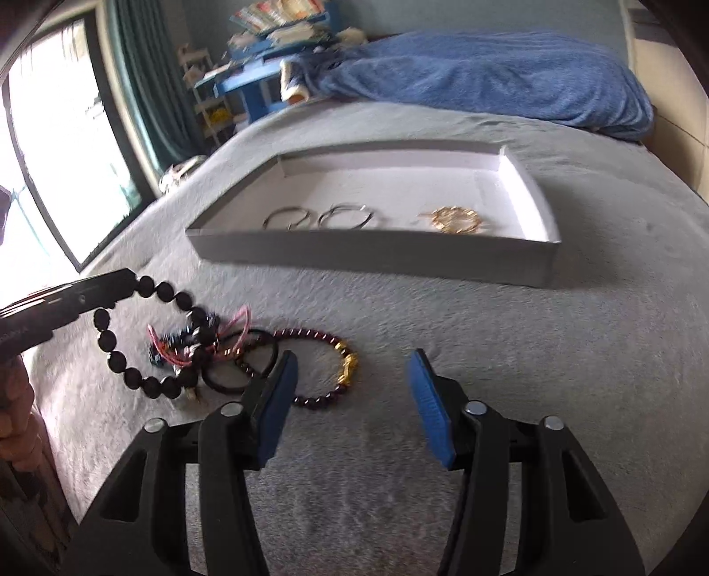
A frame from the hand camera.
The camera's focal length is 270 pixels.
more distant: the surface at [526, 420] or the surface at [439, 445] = the surface at [526, 420]
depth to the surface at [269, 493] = 9cm
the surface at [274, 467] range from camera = 10cm
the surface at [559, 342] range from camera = 12cm
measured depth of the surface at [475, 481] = 5cm
